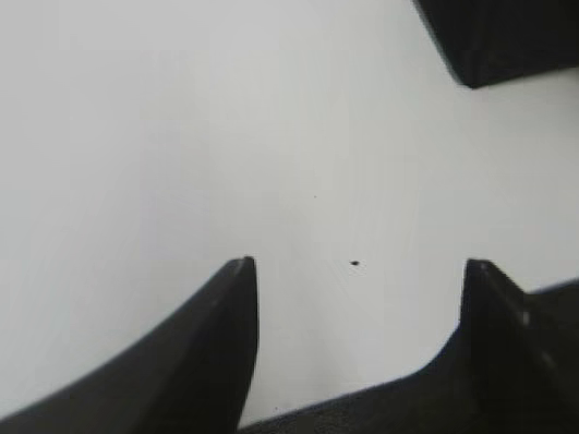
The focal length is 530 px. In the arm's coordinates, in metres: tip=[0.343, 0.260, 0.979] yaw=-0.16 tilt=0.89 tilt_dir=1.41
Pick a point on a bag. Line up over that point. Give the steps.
Bag: pixel (507, 2)
Going straight down, the gripper lands at: (352, 400)
Gap right in the picture: about 0.103 m
Gap up in the picture: about 0.240 m
Picture right, in the arm's axes = (cos(yaw), sin(yaw)) = (cos(-0.16), sin(-0.16)) = (0.987, -0.159)
Picture up, in the arm's axes = (-sin(yaw), cos(yaw)) = (0.159, 0.987)
Move = gap right * picture right + gap up * picture up = 0.103 * (0.987, -0.159) + 0.240 * (0.159, 0.987) = (0.140, 0.221) m
Goal = tip + move = (0.343, 0.260) + (0.140, 0.221) = (0.483, 0.481) m
Distance to move = sqrt(0.140^2 + 0.221^2) = 0.262 m
Lined up before moving (within 0.02 m)? 0.262 >= 0.02, so no
